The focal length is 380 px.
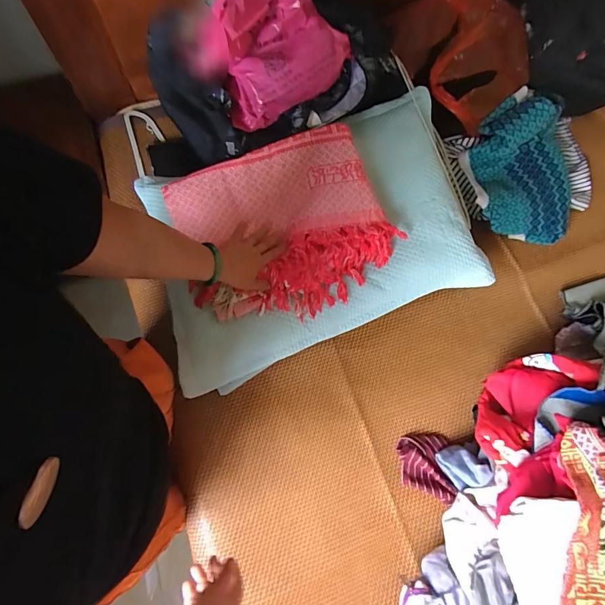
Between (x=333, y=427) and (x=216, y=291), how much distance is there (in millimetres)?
403

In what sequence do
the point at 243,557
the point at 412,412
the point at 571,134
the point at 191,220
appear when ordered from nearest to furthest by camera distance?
the point at 191,220
the point at 243,557
the point at 412,412
the point at 571,134

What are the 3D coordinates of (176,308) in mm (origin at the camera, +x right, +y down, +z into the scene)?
(-246, 8, 727)

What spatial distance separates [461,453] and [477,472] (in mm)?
48

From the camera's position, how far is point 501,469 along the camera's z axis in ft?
2.57

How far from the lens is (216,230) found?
721 millimetres

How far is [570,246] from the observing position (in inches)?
40.19

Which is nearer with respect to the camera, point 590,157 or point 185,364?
point 185,364

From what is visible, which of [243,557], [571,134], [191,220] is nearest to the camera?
[191,220]

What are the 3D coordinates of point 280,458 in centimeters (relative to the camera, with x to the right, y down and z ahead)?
(-5.0, 32.9, 84.4)

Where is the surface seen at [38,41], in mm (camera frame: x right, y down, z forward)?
(-618, -611, 810)

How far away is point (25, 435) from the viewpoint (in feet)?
1.07

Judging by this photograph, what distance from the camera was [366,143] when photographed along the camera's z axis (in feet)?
2.76

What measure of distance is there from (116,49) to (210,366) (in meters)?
0.77

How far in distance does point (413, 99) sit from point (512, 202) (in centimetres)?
34.5

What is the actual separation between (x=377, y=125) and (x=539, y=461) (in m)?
0.74

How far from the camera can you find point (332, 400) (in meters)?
0.88

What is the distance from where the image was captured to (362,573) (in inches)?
32.17

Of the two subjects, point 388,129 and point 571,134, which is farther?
point 571,134

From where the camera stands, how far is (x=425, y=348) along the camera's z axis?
92.4 centimetres

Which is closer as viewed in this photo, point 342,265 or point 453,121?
point 342,265

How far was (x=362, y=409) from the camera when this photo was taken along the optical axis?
34.70 inches

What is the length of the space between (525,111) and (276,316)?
75.6cm
